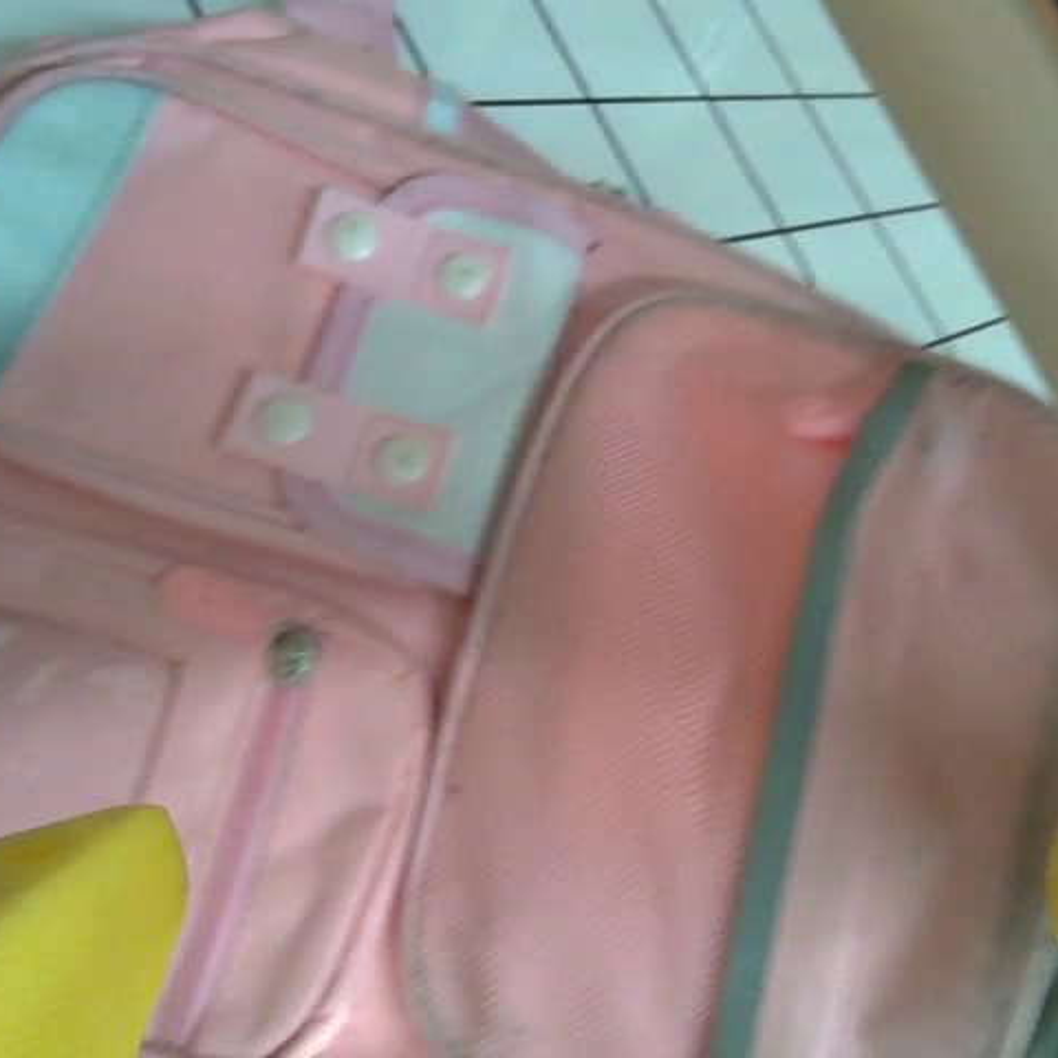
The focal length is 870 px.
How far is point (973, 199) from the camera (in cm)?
70.4
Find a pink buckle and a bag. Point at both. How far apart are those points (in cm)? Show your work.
Pink buckle: pixel (380, 252), depth ≈ 25.8 cm
Bag: pixel (600, 649), depth ≈ 22.0 cm
Offset across the image ≈ 13.0 cm
Depth offset = 25.8 − 22.0 = 3.8 cm
Total distance = √(offset across the image² + depth offset²) = √(13.0² + 3.8²) = 13.5 cm
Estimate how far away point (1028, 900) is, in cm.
18.0
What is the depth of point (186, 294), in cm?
24.4
